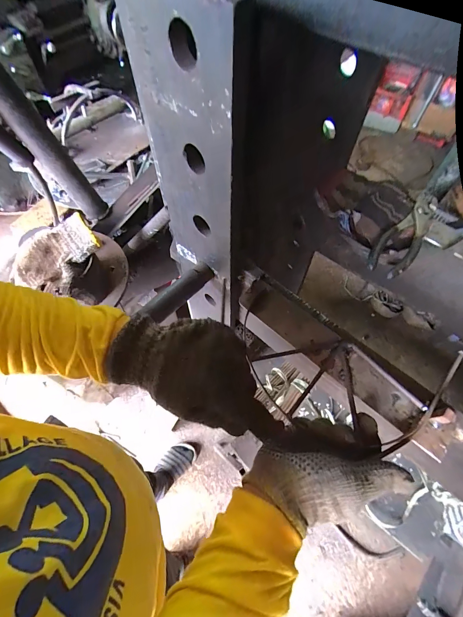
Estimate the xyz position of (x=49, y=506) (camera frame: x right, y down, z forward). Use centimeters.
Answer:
(-13.7, 14.9, 22.1)

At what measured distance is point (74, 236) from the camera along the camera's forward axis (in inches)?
18.74

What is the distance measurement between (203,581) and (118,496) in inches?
3.95

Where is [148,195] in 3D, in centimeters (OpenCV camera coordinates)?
(-19.0, -25.9, 67.6)

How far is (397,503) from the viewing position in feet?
2.445

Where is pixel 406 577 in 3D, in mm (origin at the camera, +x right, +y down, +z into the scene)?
(580, 895, 978)

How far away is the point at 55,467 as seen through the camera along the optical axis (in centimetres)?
24.6

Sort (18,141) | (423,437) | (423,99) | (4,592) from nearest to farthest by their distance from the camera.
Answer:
(4,592) → (423,437) → (18,141) → (423,99)

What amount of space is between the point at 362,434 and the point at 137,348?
0.244 metres

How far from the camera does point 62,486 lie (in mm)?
238

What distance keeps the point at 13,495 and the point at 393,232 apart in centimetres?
51.6

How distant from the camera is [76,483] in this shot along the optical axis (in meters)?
0.249

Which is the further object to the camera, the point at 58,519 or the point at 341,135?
the point at 341,135

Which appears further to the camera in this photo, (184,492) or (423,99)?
(423,99)

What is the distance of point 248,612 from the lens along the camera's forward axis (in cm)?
21.3

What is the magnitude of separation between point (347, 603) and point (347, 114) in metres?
1.354

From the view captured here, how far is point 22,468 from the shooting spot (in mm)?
227

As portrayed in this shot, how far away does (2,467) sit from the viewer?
0.718ft

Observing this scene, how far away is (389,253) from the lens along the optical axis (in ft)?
1.529

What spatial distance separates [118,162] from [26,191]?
1406 millimetres

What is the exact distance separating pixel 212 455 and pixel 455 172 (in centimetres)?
126.1

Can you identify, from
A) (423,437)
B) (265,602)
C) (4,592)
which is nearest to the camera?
(4,592)

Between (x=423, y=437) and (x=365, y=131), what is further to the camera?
(x=365, y=131)
